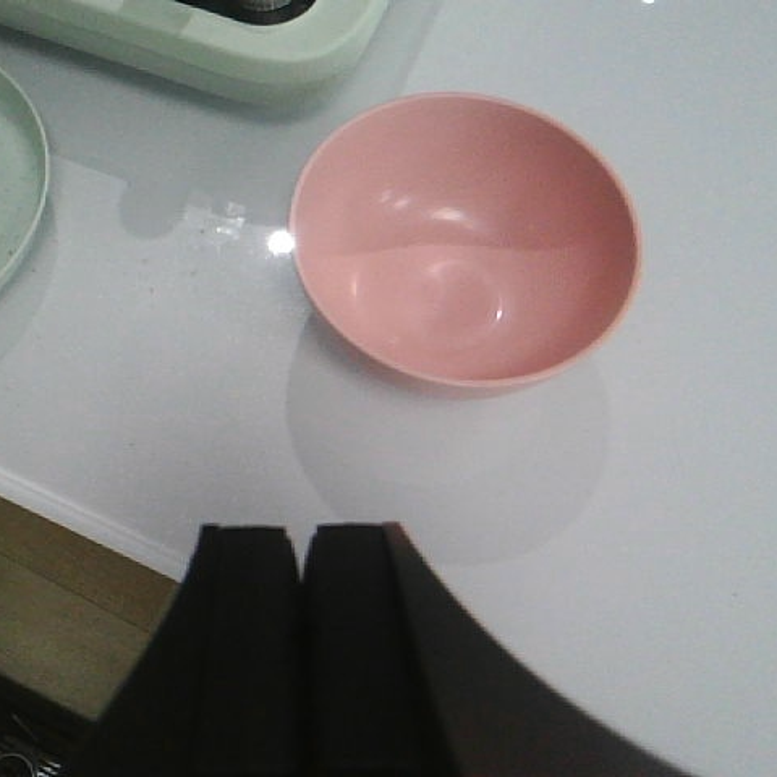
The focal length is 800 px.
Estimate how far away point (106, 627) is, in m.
1.059
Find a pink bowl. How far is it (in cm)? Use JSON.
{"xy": [465, 235], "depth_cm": 36.0}
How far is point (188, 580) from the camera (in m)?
0.098
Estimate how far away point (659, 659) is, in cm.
29.8
